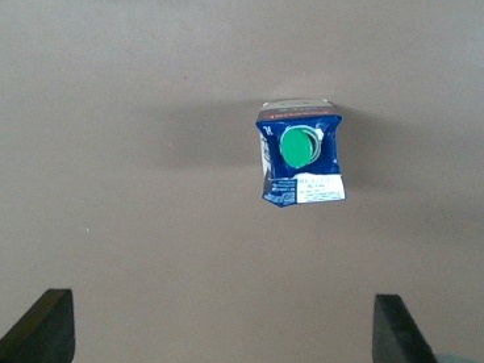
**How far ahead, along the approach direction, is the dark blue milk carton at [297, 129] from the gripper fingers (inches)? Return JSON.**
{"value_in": 9.8}

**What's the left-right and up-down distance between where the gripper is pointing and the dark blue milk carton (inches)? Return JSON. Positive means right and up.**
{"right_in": 1.7, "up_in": 1.6}

